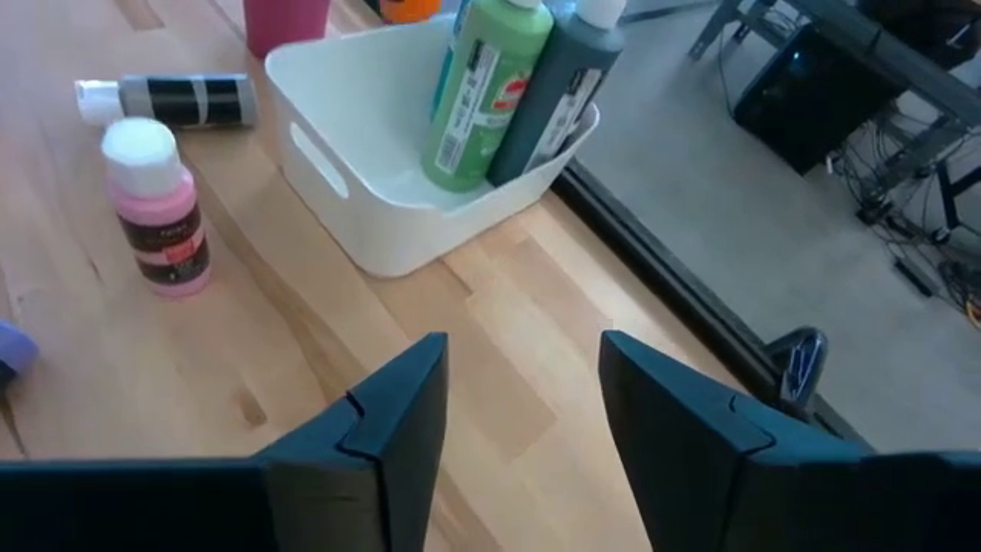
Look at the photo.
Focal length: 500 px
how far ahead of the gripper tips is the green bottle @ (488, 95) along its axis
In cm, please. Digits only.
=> 23.1
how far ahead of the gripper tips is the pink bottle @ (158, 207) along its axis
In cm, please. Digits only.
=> 11.8
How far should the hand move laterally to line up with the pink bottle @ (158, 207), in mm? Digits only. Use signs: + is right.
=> -155
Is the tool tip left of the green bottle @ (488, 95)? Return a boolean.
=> false
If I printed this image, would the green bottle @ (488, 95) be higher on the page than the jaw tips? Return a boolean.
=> true
